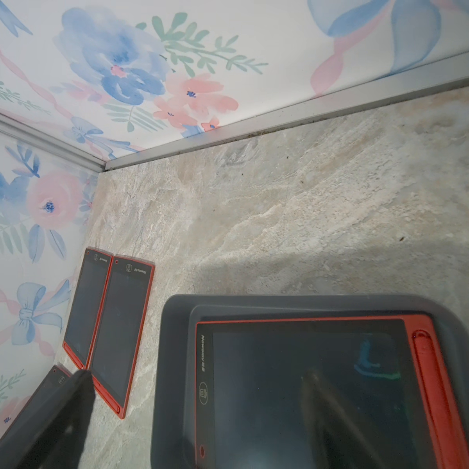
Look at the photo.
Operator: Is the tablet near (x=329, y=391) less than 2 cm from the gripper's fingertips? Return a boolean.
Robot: False
